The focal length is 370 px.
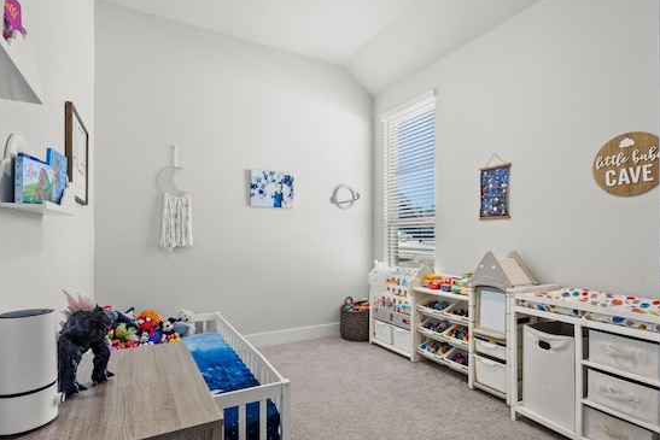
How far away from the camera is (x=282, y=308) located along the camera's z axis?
12.0 feet

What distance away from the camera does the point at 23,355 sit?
0.78m

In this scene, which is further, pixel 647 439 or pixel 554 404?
pixel 554 404

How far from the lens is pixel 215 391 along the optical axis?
6.04ft

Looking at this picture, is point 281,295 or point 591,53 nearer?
point 591,53

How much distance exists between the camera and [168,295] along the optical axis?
3167 mm

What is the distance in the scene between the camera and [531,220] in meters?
2.51

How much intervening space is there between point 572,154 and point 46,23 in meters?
2.76

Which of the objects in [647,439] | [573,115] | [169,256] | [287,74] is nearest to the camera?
[647,439]

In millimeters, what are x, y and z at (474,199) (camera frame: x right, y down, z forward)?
(1182, -163, 2960)

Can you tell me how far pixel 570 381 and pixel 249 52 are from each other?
3.64 m

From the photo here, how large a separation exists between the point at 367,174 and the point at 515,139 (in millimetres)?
1811

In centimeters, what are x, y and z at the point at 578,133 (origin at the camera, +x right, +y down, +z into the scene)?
(154, -54, 225)

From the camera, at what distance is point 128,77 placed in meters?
3.09

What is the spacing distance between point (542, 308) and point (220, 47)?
3.39 meters

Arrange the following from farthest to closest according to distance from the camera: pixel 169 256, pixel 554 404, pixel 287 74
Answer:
pixel 287 74
pixel 169 256
pixel 554 404

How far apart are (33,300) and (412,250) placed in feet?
10.1

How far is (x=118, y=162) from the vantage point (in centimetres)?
304

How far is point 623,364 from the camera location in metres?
1.64

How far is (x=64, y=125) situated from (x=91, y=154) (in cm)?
109

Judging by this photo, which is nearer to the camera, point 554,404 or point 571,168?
point 554,404

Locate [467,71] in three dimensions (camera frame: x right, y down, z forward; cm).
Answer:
(115, -123, 307)

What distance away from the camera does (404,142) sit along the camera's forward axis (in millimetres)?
3824
